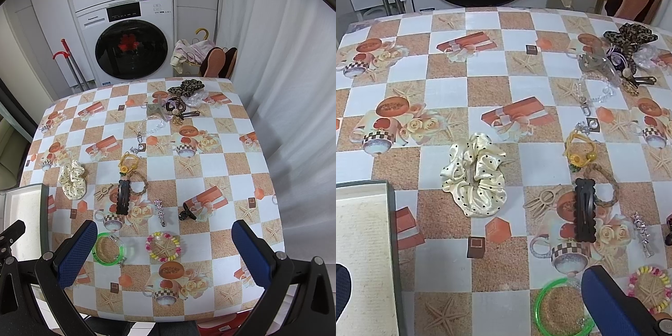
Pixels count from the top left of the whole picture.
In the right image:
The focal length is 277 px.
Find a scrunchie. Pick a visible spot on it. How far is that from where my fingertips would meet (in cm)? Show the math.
Where the fingertips would meet: at (464, 258), depth: about 13.1 cm
Scrunchie: at (475, 174), depth: about 32.4 cm
Ahead = object depth - fingertip depth = 32.4 - 13.1 = 19.3 cm
Right of the fingertips: about 1.3 cm
Down from the fingertips: about -4.9 cm
Straight-line distance = sqrt(ahead^2 + right^2 + down^2) = sqrt(19.3^2 + 1.3^2 + (-4.9)^2) = 20.0 cm
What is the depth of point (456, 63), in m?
0.43
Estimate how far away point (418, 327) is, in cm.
28.6
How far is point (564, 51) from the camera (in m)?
0.44
